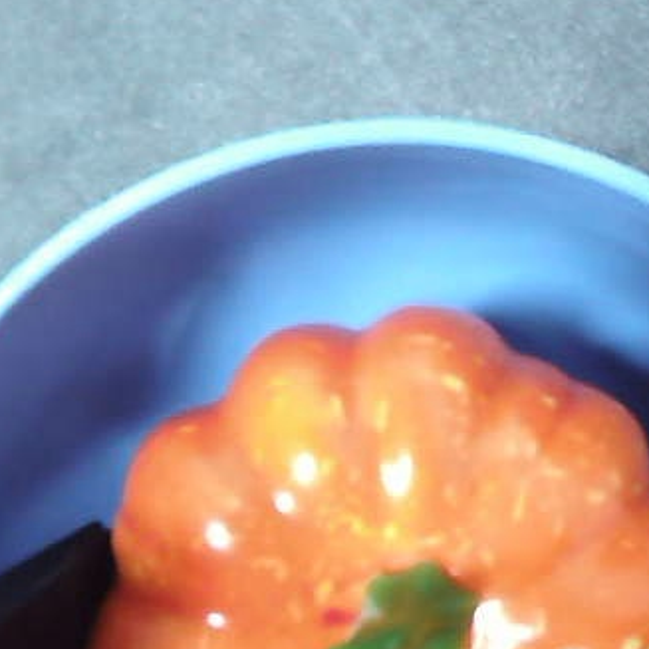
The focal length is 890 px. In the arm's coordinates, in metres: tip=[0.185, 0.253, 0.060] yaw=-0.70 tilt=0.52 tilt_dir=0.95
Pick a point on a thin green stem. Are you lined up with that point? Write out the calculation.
Thin green stem: at (399, 622)
Going straight down, the gripper lands at: (415, 549)
Offset right in the image ≈ 0.000 m
Offset up in the image ≈ -0.004 m
Image right, in the arm's axes = (cos(yaw), sin(yaw)) = (cos(-0.70), sin(-0.70)) = (0.765, -0.644)
Image up, in the arm's axes = (-sin(yaw), cos(yaw)) = (0.644, 0.765)
Move = offset right × image right + offset up × image up = 0.000 × (0.765, -0.644) + (-0.004) × (0.644, 0.765) = (-0.003, -0.003) m
Target = tip + move = (0.185, 0.253) + (-0.003, -0.003) = (0.182, 0.250) m
Distance to move = √((-0.003)² + (-0.003)²) = 0.004 m
Lined up (within 0.02 m)? 0.004 < 0.02, so yes
